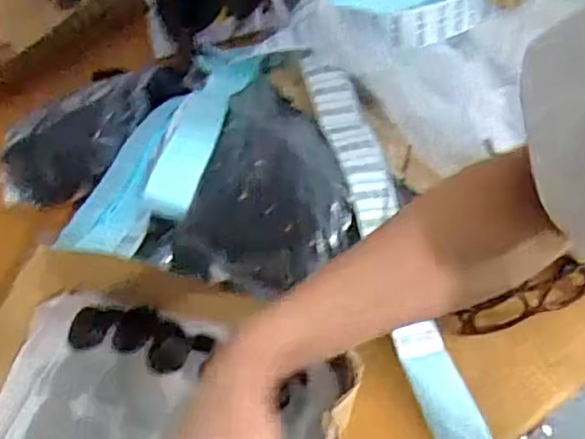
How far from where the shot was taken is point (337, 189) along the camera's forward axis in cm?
63.6

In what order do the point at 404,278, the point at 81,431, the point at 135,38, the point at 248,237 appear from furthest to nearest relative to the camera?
the point at 135,38 > the point at 248,237 > the point at 81,431 > the point at 404,278

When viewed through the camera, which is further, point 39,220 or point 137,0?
point 137,0

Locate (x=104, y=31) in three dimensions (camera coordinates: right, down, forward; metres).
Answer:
(-0.243, -0.243, 0.780)

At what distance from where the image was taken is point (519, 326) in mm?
608

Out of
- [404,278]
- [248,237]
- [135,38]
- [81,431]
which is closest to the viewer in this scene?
[404,278]

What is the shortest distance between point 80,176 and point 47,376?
0.753 ft

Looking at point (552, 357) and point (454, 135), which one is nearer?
point (552, 357)

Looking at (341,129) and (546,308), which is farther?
(341,129)

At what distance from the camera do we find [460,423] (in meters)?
0.58

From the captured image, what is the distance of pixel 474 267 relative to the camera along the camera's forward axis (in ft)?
1.25

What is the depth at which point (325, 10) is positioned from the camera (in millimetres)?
738

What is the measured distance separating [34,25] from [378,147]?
1.995 ft

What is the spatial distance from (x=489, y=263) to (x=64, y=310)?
1.360 feet

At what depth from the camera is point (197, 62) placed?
809 millimetres

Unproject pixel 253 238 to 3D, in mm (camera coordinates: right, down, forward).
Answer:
(-41, 20, 645)

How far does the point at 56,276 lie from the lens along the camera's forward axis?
57.4cm

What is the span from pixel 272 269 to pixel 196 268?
3.27 inches

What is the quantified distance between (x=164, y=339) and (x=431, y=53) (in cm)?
47.3

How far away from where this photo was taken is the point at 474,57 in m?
0.78

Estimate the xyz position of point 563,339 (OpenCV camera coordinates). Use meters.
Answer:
(0.257, 0.114, 0.602)

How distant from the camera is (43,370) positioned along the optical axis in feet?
1.94

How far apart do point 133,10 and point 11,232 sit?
1.105ft
